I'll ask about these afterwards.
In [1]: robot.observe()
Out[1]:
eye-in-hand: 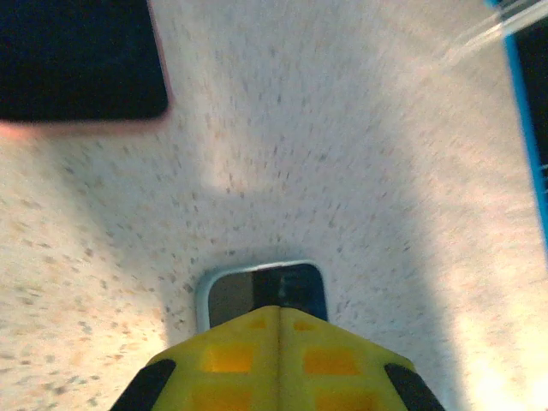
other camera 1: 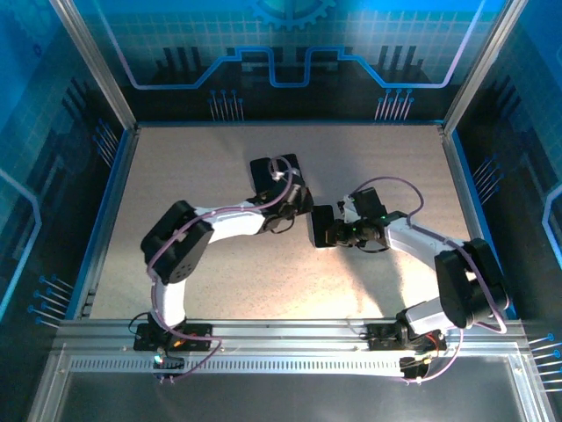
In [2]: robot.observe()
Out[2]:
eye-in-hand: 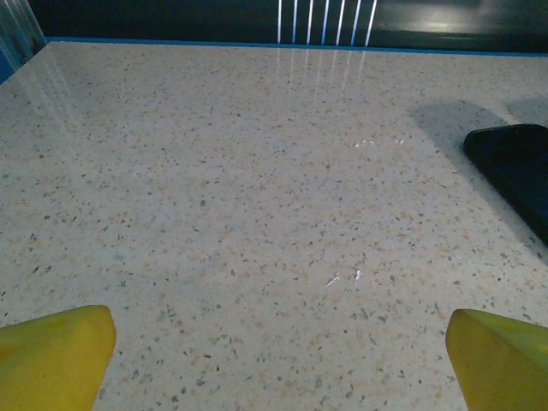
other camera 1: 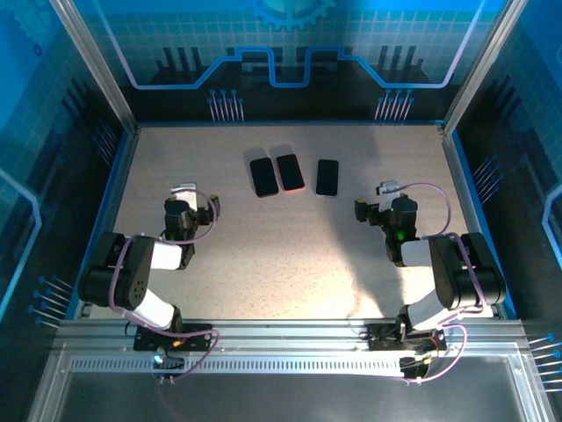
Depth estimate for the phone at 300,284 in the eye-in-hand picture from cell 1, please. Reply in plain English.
Looks like 18.6 centimeters.
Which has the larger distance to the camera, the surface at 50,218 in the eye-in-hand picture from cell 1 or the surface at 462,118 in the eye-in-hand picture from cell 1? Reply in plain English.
Farther: the surface at 462,118 in the eye-in-hand picture from cell 1
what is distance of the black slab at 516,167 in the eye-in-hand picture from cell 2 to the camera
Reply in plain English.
Maybe 24.0 centimeters.
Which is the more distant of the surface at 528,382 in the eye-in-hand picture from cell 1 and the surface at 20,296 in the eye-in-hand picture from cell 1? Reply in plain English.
The surface at 528,382 in the eye-in-hand picture from cell 1 is farther.
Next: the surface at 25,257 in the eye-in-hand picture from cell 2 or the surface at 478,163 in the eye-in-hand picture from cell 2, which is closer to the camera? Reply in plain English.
It looks like the surface at 25,257 in the eye-in-hand picture from cell 2 is nearer.
